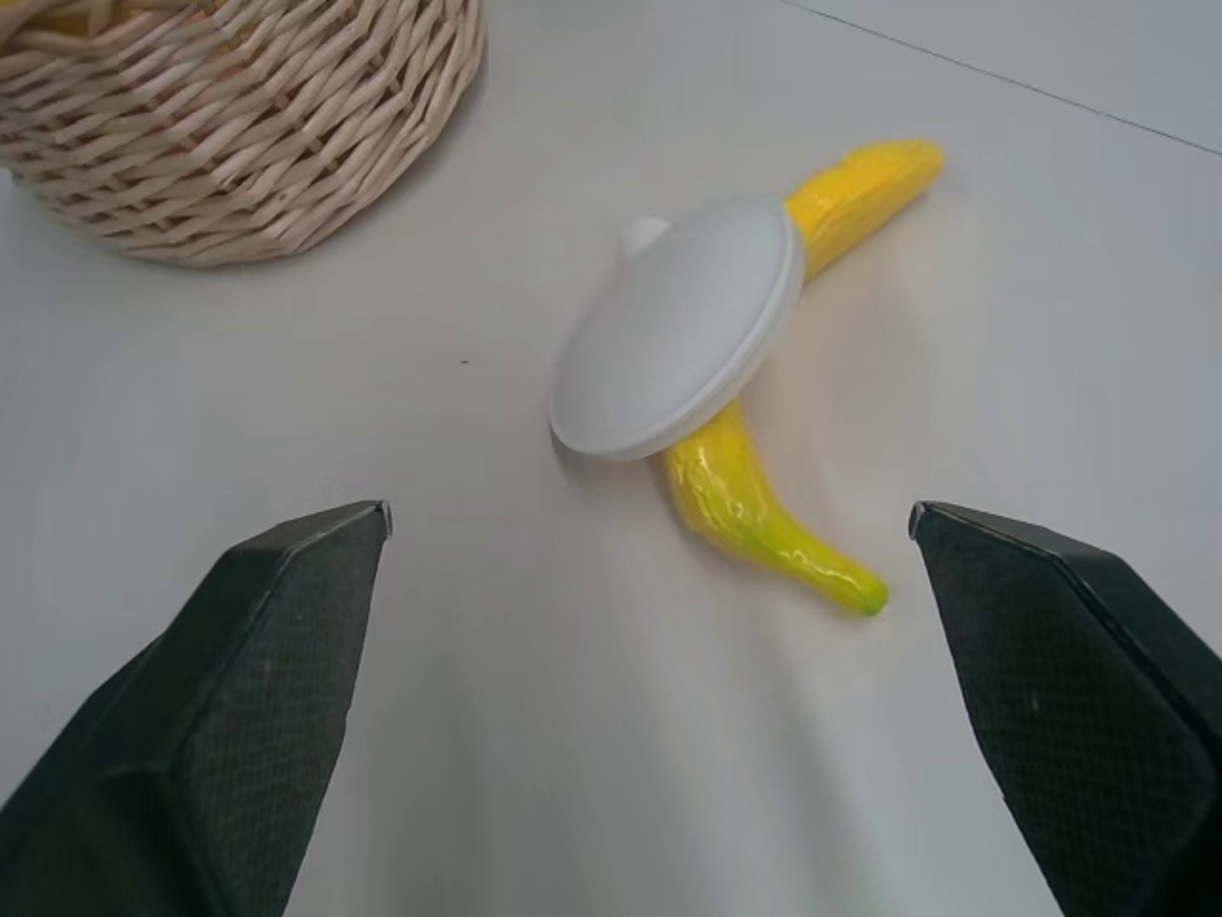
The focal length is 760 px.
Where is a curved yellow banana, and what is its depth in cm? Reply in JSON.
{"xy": [728, 505], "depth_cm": 18.3}
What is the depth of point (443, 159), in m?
0.296
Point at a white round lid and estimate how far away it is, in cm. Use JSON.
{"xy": [663, 348], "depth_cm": 18.5}
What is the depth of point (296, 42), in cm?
22.6
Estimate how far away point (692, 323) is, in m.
0.182
